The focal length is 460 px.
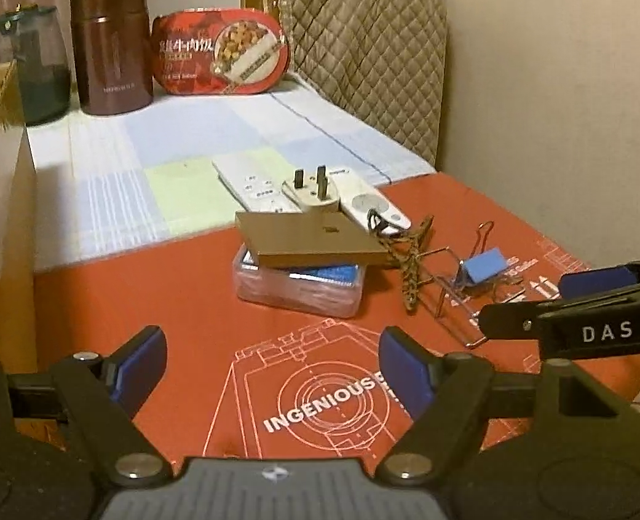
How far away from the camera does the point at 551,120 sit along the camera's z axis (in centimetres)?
81.9

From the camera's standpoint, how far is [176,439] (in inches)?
8.53

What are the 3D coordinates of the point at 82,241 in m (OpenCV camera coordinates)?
(-0.193, -0.013, 0.340)

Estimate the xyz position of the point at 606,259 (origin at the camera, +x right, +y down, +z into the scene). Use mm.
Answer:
(584, 11, 802)

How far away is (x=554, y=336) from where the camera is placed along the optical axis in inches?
6.65

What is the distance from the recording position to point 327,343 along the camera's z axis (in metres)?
0.283

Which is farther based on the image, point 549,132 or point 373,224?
point 549,132

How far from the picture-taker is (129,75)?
54.8 cm

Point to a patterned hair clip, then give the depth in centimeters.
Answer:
[412, 263], 34.1 centimeters

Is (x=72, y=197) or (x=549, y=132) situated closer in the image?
(x=72, y=197)

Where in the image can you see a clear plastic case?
(296,287)

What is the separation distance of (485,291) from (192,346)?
0.695 ft

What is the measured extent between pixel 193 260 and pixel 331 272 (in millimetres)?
113

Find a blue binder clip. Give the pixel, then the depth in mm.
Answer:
(484, 269), 315 mm

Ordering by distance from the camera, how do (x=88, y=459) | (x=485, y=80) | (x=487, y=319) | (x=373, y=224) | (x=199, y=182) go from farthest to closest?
(x=485, y=80) > (x=199, y=182) > (x=373, y=224) > (x=487, y=319) > (x=88, y=459)

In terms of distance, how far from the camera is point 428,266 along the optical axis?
1.157 ft

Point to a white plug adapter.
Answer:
(310, 193)

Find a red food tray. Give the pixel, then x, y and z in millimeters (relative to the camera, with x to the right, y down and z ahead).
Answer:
[219, 51], at (-143, -303, 609)

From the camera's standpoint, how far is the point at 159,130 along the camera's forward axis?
1.729 ft

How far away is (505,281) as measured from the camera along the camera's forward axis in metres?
0.341

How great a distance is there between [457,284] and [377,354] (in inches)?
3.59

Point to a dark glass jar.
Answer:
(31, 66)

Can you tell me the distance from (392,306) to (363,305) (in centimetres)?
2.1
